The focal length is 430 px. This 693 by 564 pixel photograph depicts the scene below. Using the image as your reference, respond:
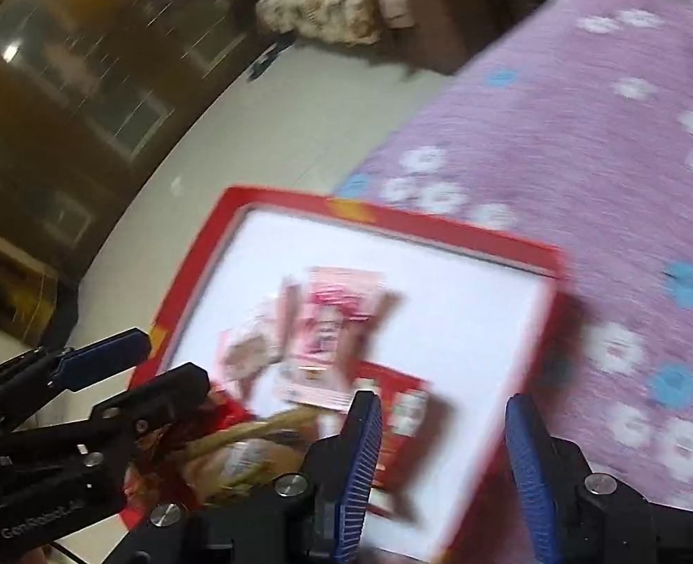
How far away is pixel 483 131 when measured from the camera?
0.243 m

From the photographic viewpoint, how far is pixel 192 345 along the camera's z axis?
304 mm

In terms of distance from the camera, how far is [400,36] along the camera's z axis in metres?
1.406

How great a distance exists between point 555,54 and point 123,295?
7.741ft

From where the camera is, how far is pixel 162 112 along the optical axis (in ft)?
8.260

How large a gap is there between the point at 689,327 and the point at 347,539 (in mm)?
167

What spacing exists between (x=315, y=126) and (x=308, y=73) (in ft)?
1.688

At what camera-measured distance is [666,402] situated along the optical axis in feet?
0.447

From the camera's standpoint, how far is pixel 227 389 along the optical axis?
0.857 ft

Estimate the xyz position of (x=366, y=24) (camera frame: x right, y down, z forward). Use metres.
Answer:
(0.028, -0.964, 1.411)

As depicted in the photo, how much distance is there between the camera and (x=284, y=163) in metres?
1.748

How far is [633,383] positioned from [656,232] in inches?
2.99

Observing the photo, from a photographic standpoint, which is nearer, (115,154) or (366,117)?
(366,117)

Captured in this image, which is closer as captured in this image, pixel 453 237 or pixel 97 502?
pixel 97 502

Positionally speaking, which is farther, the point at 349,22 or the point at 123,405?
the point at 349,22

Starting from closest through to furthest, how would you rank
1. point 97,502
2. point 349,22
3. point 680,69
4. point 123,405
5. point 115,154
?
1. point 97,502
2. point 123,405
3. point 680,69
4. point 349,22
5. point 115,154

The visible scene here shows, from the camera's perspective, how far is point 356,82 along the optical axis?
1750mm

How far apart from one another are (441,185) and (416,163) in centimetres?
2.7

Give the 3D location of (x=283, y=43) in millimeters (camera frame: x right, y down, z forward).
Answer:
(-465, -1490, 2418)

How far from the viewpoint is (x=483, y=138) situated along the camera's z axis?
0.240 metres

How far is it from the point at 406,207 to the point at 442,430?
130 millimetres

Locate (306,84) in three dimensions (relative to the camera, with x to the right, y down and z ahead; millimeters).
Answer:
(-234, -971, 1985)

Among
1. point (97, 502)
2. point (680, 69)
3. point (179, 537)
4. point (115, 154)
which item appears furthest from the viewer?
point (115, 154)
